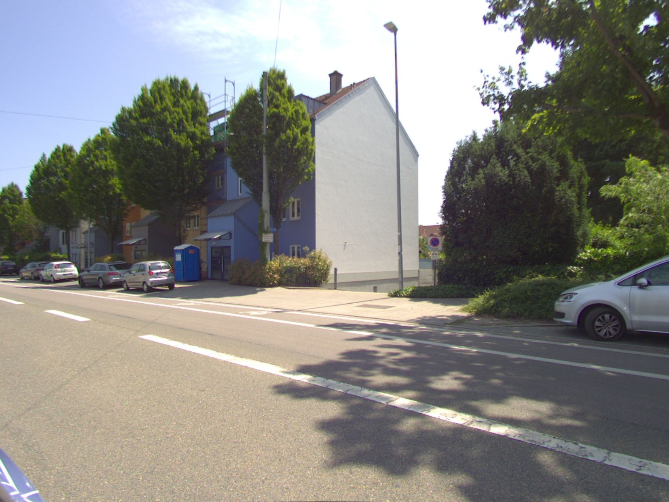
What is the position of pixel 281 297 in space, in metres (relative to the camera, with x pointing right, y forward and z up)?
(-2.20, 17.31, -1.89)

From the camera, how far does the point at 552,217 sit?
14.5 m

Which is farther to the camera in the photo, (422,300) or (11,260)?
(11,260)

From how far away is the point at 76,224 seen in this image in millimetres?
42120

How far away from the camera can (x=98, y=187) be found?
34.3 m

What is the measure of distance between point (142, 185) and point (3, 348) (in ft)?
68.4

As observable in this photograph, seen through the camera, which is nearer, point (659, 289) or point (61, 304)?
point (659, 289)

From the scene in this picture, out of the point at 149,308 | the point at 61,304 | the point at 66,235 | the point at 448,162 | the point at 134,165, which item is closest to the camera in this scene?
the point at 149,308

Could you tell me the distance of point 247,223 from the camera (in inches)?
999

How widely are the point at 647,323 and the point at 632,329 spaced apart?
345 millimetres

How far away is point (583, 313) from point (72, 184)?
38082 millimetres

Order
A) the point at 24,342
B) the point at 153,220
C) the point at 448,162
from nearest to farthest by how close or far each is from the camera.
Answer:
the point at 24,342, the point at 448,162, the point at 153,220

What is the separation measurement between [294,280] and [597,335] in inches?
613

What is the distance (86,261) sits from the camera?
40.9 meters

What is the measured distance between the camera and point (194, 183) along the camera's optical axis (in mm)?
27055

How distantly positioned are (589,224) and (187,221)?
24.4m

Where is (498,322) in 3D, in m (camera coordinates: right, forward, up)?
(4.00, 10.25, -1.70)

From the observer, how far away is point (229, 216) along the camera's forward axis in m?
25.0

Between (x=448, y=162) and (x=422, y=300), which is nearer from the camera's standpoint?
(x=422, y=300)

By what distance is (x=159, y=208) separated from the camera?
2741 cm

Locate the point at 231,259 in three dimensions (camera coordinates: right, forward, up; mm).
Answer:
(-6094, 24697, -466)

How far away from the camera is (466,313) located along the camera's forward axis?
11539 millimetres

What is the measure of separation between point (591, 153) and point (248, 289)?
2195 cm
